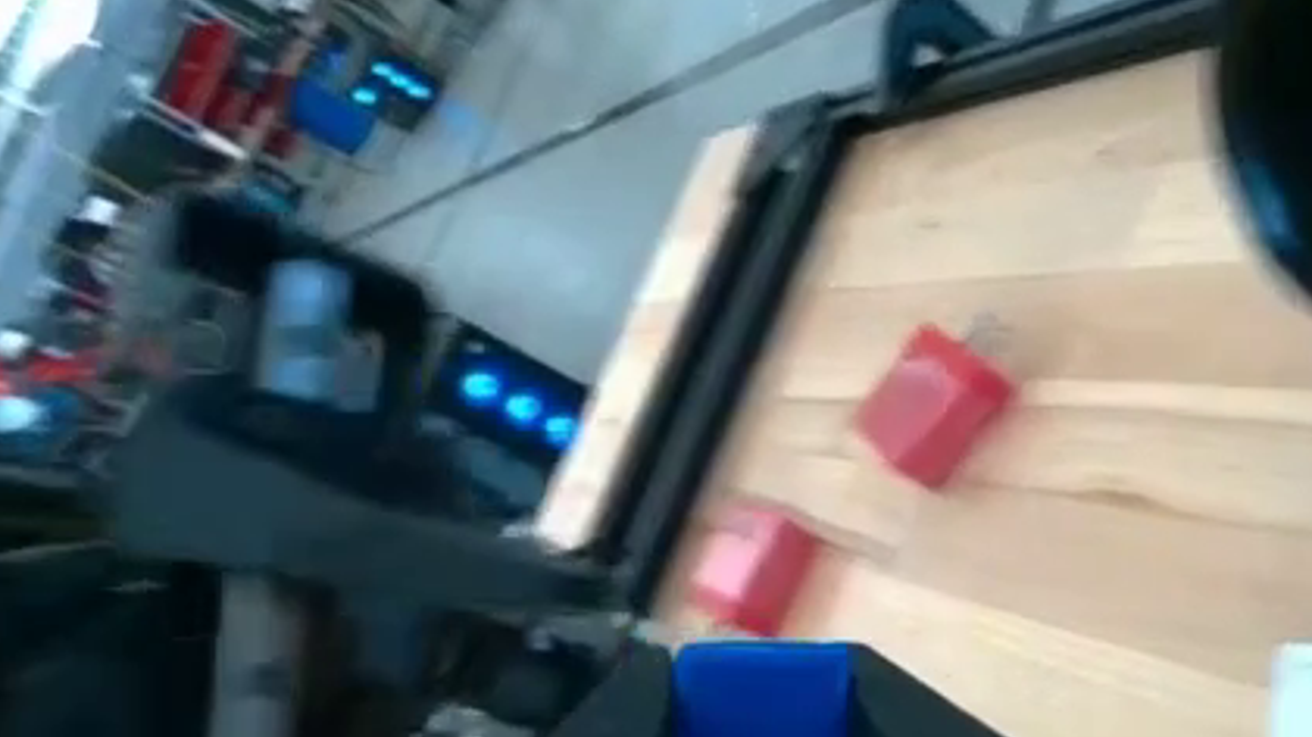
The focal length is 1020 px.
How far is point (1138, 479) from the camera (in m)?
0.353
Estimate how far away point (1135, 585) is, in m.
0.339
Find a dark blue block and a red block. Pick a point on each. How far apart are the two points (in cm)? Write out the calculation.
Dark blue block: pixel (766, 691), depth ≈ 9.2 cm
Red block: pixel (757, 554), depth ≈ 47.3 cm
Gap across the image ≈ 3.3 cm
Depth gap = 47.3 − 9.2 = 38.1 cm
Straight-line distance = √(gap across the image² + depth gap²) = √(3.3² + 38.1²) = 38.2 cm
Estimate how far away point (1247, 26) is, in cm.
18.1
